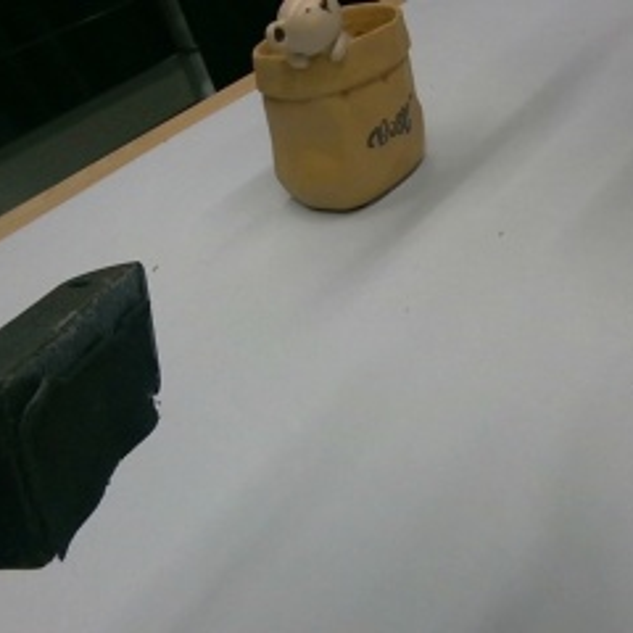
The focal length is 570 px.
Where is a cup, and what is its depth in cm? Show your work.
Pixel: (341, 112)
Opposite edges: (267, 114), (415, 89)
Size in the image = sqrt((415 - 267)**2 + (114 - 89)**2) = 150 px
True size ~ 7.5 cm
Distance from the camera = focal length * true size / size in the image = 570 * 7.5 / 150 = 28.5 cm
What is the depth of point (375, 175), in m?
0.285
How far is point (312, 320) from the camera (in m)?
0.239
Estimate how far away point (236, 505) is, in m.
0.180
